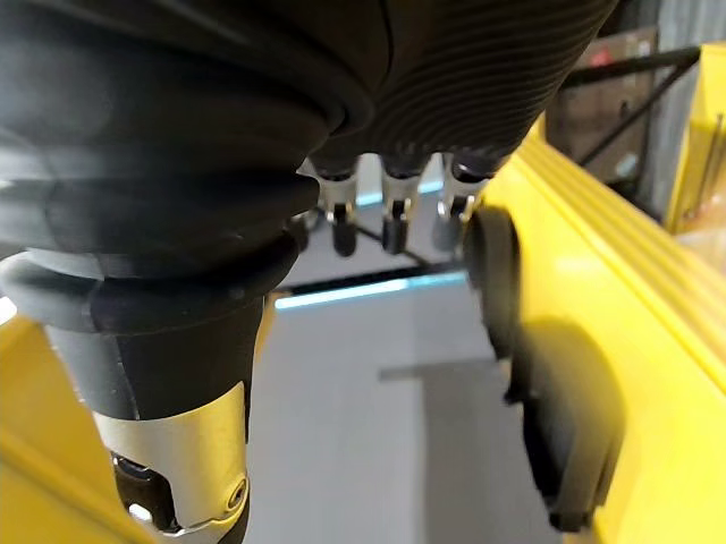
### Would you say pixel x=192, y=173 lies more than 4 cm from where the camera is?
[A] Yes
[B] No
[A] Yes

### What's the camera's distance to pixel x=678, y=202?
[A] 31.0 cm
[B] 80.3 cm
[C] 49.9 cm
[B] 80.3 cm

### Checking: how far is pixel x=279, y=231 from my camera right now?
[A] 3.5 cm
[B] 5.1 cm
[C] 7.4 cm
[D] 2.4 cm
[C] 7.4 cm

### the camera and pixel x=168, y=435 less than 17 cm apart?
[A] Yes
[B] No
[A] Yes

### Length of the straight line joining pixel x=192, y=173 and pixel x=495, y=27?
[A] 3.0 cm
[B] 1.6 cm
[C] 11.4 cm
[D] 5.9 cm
[D] 5.9 cm

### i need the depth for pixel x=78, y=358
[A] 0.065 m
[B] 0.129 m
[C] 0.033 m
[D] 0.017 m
[A] 0.065 m

